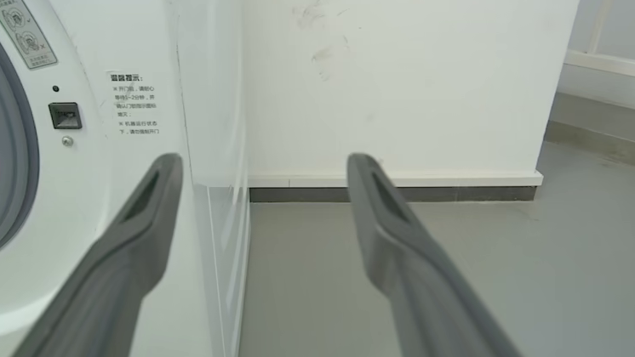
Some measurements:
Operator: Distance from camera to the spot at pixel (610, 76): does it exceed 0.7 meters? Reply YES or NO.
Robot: YES.
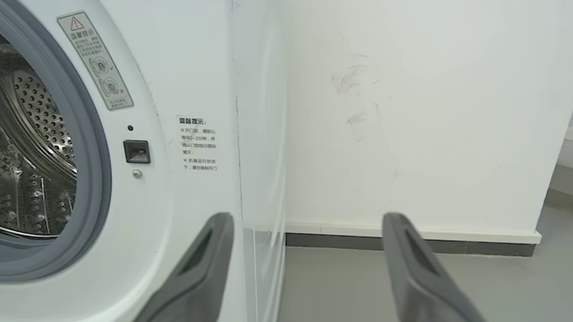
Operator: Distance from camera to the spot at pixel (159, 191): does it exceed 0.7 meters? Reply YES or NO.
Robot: NO.
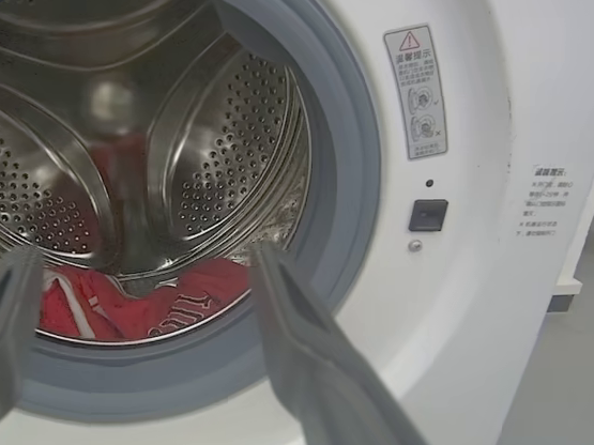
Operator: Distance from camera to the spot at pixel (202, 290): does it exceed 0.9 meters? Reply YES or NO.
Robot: NO.
